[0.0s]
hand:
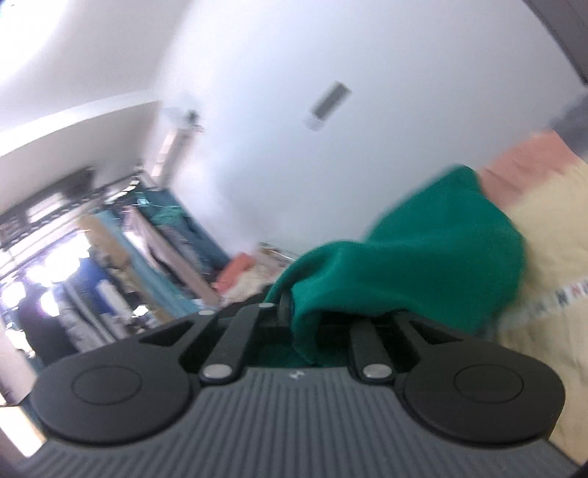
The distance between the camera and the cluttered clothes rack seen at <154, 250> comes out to one hundred sixty-three centimetres.
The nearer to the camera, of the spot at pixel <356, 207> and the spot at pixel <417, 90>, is the spot at pixel <417, 90>.
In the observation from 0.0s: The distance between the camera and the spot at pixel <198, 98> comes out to one hundred seventy-four centimetres.
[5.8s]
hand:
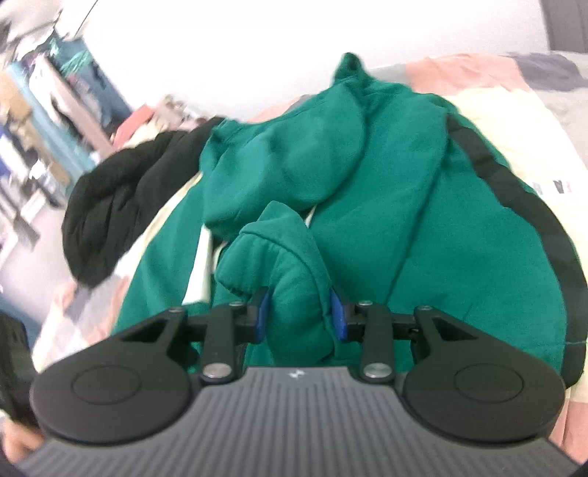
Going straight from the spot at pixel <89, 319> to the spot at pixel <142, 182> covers thirty-five centimetres.
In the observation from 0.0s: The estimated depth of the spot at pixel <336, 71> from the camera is one hundred thirty-three centimetres.
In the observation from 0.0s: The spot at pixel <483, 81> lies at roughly one hundred centimetres from the camera.
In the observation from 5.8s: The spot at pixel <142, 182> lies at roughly fifty-nine centimetres from the camera.
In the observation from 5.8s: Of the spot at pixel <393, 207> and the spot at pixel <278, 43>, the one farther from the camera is the spot at pixel <278, 43>.
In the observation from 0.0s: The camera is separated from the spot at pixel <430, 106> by one hundred twenty-one centimetres.
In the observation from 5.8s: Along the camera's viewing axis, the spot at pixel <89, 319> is forty-two centimetres out.
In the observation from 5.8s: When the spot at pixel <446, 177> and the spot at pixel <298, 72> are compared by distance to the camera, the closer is the spot at pixel <446, 177>.
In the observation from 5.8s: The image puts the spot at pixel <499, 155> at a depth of twenty-two centimetres.
